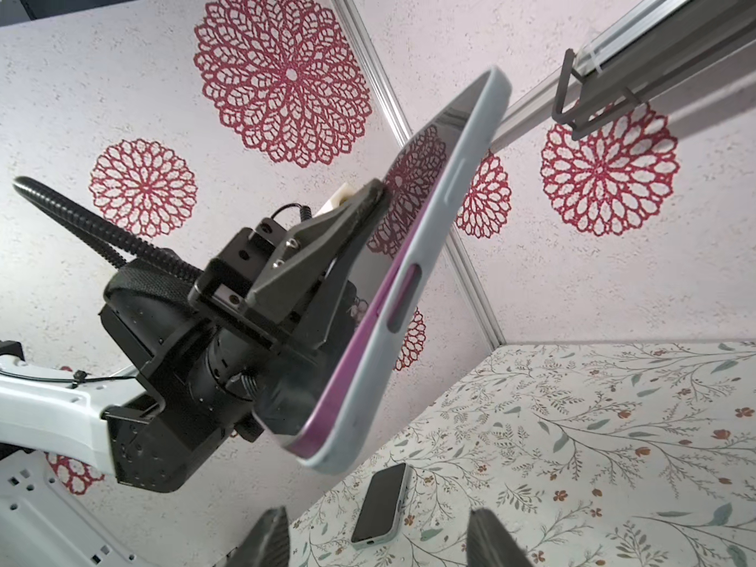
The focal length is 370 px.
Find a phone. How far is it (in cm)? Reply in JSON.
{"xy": [385, 497], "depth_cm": 58.1}
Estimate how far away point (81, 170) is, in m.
0.638
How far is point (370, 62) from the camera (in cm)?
86.3
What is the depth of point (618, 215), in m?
0.602
